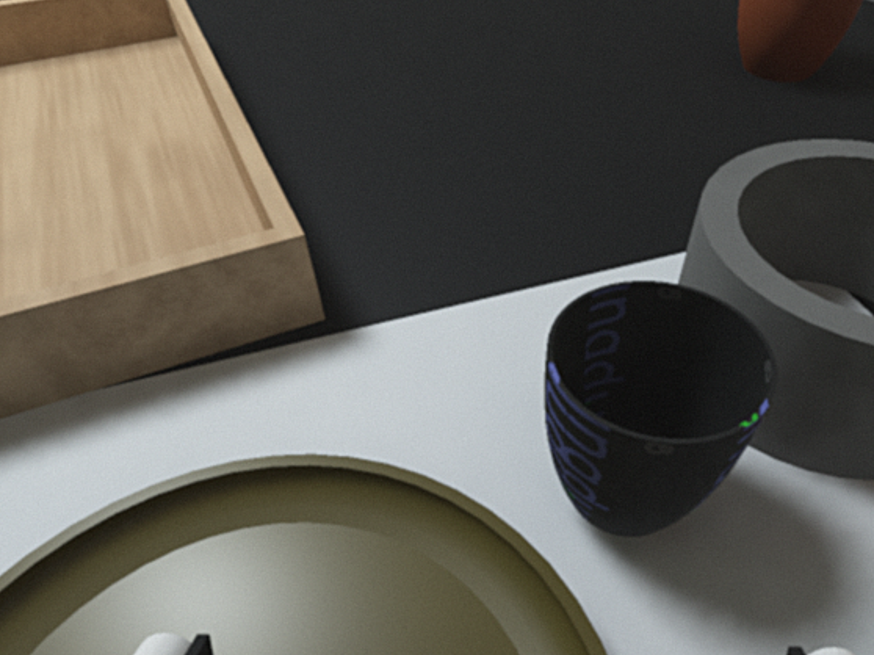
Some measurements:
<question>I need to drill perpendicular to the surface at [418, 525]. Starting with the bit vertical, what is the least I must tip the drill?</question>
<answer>21 degrees</answer>
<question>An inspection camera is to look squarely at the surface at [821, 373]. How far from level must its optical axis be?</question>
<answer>0 degrees</answer>
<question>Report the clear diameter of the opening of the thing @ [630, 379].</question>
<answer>5 cm</answer>
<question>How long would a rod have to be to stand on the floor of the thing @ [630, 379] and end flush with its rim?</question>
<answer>4 cm</answer>
